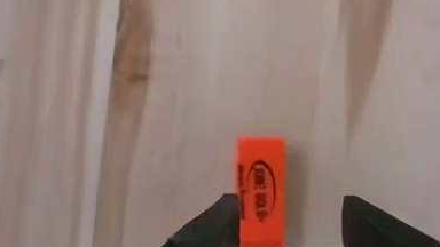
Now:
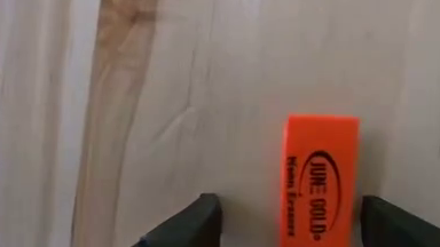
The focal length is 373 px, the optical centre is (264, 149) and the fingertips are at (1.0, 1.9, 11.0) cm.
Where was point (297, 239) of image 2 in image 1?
[248, 221]
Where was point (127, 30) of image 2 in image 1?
[129, 87]
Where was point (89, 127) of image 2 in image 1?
[105, 154]
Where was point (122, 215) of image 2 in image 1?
[129, 213]
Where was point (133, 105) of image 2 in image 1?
[134, 137]
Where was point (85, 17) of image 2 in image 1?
[101, 83]
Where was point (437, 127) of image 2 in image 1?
[341, 142]
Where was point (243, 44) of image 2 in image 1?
[206, 92]
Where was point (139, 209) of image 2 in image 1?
[140, 209]
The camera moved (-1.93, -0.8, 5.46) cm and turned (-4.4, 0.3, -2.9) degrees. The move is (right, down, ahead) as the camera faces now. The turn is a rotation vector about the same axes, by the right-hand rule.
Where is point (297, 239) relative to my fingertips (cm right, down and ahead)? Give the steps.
Same point in image 1: (248, 221)
Lens distortion: small
Without the rotation = (248, 221) rotated by (4.4, -0.3, 2.9) degrees = (243, 191)
Disparity in x = 243 - 297 = -54 px
Pixels from centre = 243 - 264 = -21 px
Depth = (focal length * move right - pixels from centre * move ahead) / disparity = (373 * (-1.93) - (-21) * 5.46) / (-54) = (-719.89 - (-114.66)) / (-54) = -605.23 / (-54) = 11.2 cm
Right of the camera = (x - centre x) * depth / focal length = (297 - 264) * 11.2 / 373 = 1.0 cm
Down from the camera = (y - centre y) * depth / focal length = (239 - 149) * 11.2 / 373 = 2.7 cm
Offset = (right, down, depth) - fingertips = (1.0, 2.7, 11.2) - (1.0, 1.9, 11.0) = (0.0, 0.8, 0.2) cm
Between the fingers? yes
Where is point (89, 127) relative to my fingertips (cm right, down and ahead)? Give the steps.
Same point in image 1: (105, 154)
Lens distortion: small, but the point shifts too little to triangulate reliably
Depth by eye ~ 11.3 cm
Right of the camera = (x - centre x) * depth / focal length = (89 - 264) * 11.3 / 373 = -5.3 cm
Down from the camera = (y - centre y) * depth / focal length = (127 - 149) * 11.3 / 373 = -0.7 cm
Offset = (right, down, depth) - fingertips = (-5.3, -0.7, 11.3) - (1.0, 1.9, 11.0) = (-6.3, -2.6, 0.3) cm
Between the fingers? no
